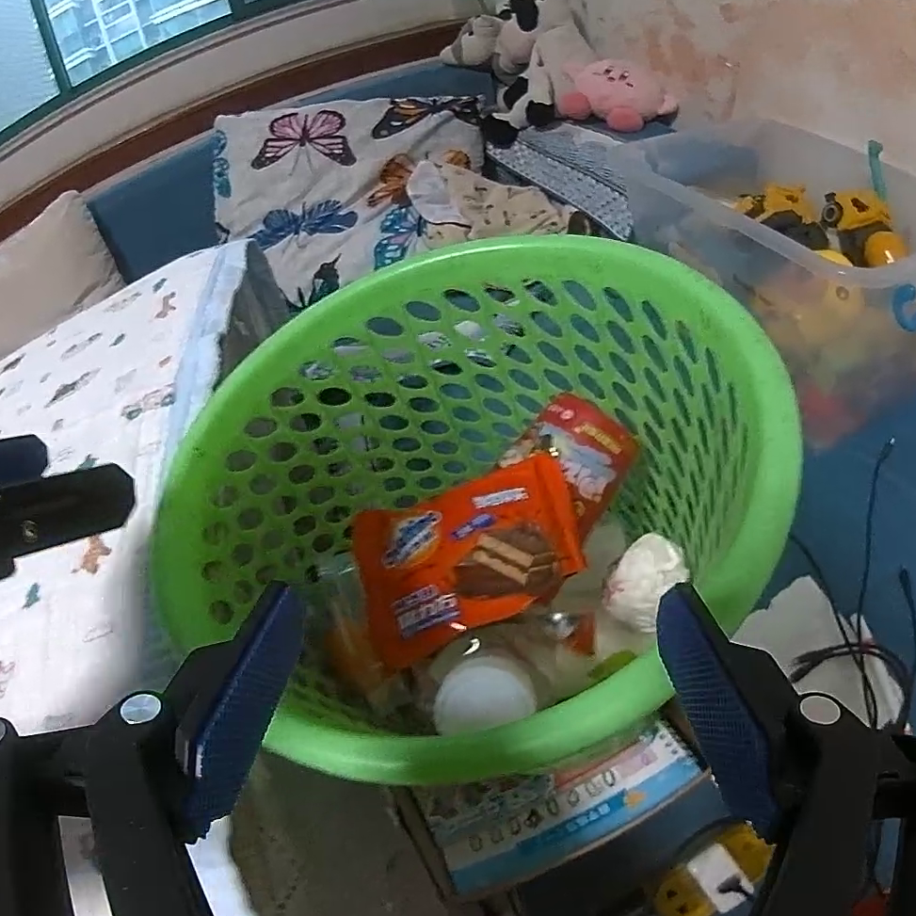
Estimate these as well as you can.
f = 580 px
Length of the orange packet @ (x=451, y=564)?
around 106 millimetres
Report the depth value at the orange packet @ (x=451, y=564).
around 252 millimetres
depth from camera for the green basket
around 352 millimetres
